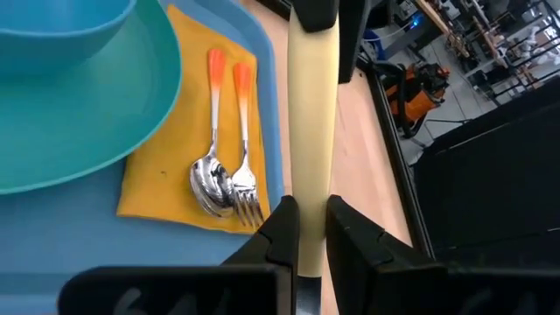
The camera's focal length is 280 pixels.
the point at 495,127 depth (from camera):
222.3 cm
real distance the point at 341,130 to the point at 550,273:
41.6 cm
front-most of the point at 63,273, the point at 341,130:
The point at 63,273
